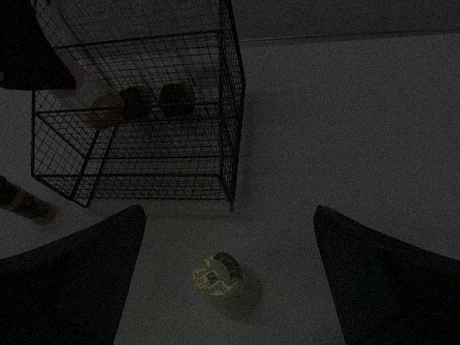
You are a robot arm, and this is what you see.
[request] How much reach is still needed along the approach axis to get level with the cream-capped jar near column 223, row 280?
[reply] around 0.6 in
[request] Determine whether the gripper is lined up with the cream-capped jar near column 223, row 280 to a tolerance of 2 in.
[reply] no
